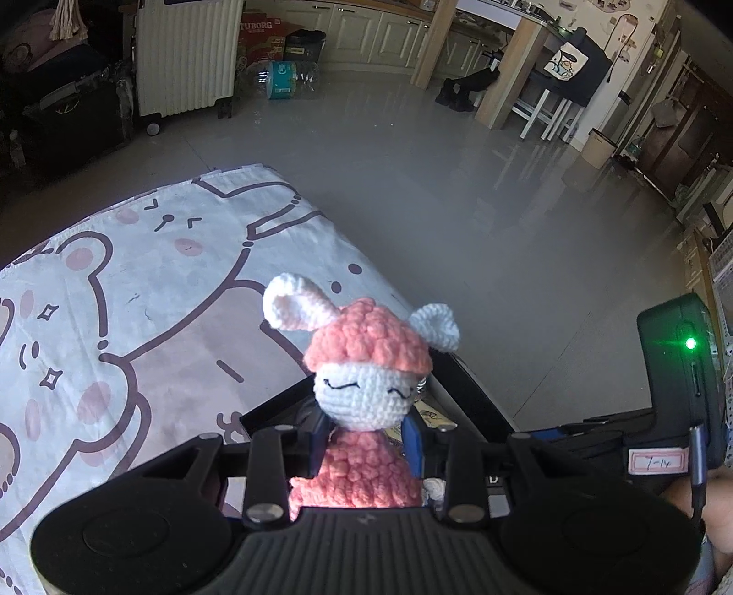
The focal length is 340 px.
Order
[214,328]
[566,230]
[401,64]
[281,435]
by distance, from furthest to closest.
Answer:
[401,64] > [566,230] > [214,328] > [281,435]

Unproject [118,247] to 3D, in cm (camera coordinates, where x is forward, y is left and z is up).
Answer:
(36.7, 33.7, 11.8)

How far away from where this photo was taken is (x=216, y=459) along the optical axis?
81 millimetres

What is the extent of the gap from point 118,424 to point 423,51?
2.224 metres

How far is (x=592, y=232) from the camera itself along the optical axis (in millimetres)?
1106

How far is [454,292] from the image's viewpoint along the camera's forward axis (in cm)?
70.3

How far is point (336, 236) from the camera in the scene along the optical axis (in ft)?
1.527

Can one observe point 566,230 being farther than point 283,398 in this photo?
Yes

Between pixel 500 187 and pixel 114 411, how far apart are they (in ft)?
4.073

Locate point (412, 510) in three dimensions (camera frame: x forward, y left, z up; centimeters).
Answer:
(6.2, -1.0, -3.6)

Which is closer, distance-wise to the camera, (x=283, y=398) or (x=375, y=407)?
(x=375, y=407)

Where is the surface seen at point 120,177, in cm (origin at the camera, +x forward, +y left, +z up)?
(68.8, 67.6, 43.2)

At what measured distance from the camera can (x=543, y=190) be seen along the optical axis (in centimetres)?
118.5

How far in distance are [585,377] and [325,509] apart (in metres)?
0.800

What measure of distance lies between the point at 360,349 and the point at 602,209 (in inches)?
71.06

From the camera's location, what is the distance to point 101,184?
2.159 ft

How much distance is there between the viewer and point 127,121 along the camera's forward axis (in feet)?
2.318

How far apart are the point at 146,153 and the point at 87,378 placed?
853 mm

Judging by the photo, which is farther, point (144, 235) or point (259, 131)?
point (259, 131)

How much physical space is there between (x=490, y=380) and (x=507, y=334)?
132 millimetres

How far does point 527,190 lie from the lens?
113.4 cm

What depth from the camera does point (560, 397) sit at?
618mm

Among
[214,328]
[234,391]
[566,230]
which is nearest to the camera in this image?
[234,391]
